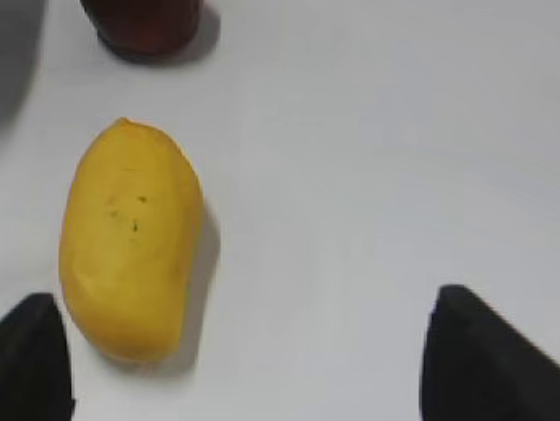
### From the camera's viewpoint, is the mango at (129, 238) closer in than the spot at pixel (284, 166)? (Y/N)
Y

### In three-dimensional space, how far apart are the mango at (129, 238) and the spot at pixel (512, 18)?
25.7 centimetres

### distance from the spot at pixel (205, 156) to the spot at pixel (284, 166)?
3.9 centimetres

